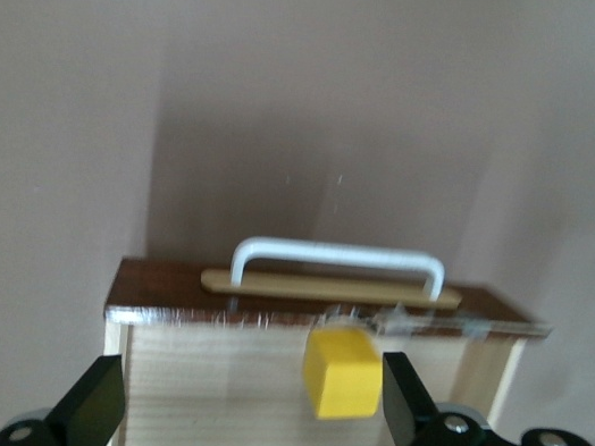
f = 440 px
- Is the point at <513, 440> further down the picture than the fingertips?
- Yes.
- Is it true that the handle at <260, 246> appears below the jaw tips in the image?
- No.
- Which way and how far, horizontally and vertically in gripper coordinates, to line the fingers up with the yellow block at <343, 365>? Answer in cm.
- Right: 5.7 centimeters and down: 8.0 centimeters.
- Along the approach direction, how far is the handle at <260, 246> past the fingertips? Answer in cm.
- 14.6 centimeters.
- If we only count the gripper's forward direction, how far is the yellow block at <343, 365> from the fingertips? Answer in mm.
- 149 millimeters.
